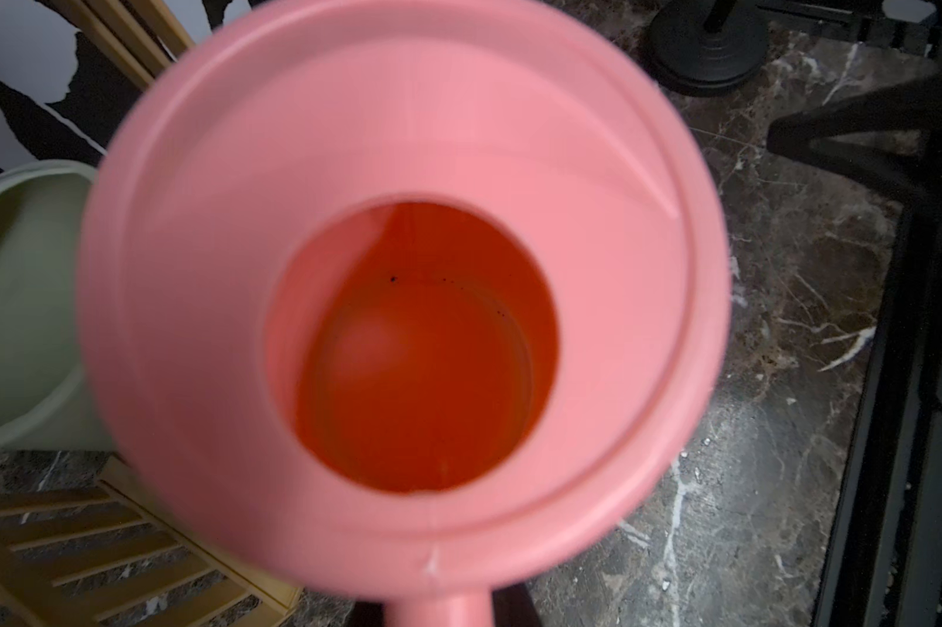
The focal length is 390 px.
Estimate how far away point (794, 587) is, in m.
0.28
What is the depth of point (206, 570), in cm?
30.6
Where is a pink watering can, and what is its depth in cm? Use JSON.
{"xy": [379, 140], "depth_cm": 5.7}
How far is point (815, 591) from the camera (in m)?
0.28
